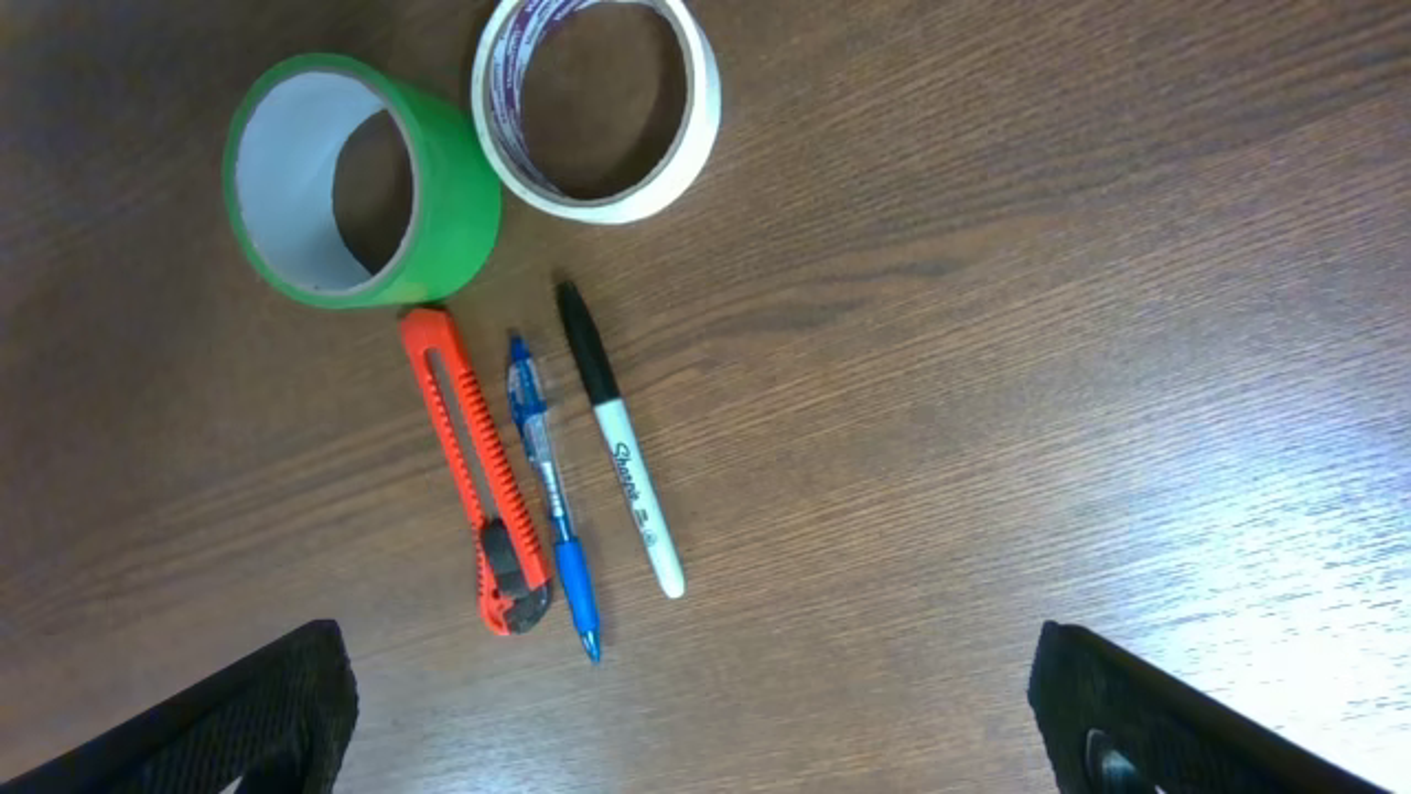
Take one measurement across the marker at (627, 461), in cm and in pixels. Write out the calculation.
Actual size ≈ 13.9 cm
Edge pixels: (563, 282), (677, 597)
Apparent size = √((677 - 563)² + (597 - 282)²) = 335 px
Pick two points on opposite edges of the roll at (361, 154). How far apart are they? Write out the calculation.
Actual size ≈ 8.4 cm
Edge pixels: (361, 65), (361, 305)
Apparent size = 305 - 65 = 240 px
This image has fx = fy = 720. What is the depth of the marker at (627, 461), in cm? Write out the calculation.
Depth = focal length · actual size / apparent size = 720 · 13.9 / 335 = 29.9 cm
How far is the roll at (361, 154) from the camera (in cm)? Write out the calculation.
Depth = focal length · actual size / apparent size = 720 · 8.4 / 240 = 25.2 cm
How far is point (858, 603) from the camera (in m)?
0.288
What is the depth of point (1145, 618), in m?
0.263
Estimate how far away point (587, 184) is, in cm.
28.8
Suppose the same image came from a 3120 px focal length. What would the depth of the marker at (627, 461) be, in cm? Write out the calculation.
Depth = focal length · actual size / apparent size = 3120 · 13.9 / 335 = 129.5 cm
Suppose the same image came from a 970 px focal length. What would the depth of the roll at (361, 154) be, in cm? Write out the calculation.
Depth = focal length · actual size / apparent size = 970 · 8.4 / 240 = 34.0 cm
